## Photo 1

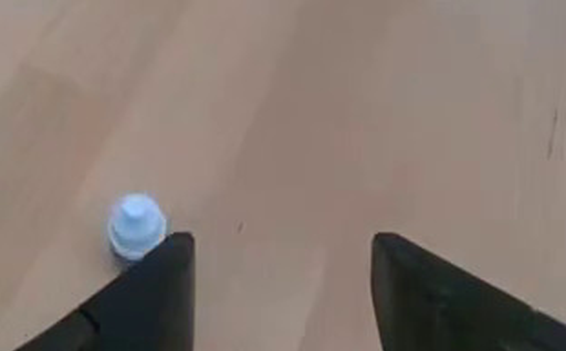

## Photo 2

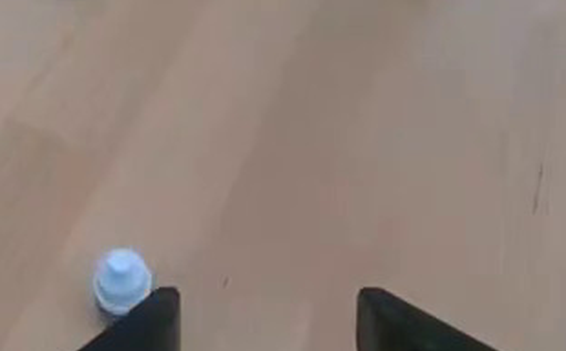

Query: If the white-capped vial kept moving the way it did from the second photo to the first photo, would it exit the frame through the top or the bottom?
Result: the top
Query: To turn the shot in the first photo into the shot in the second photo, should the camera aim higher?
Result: yes
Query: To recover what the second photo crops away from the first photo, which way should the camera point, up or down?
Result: down
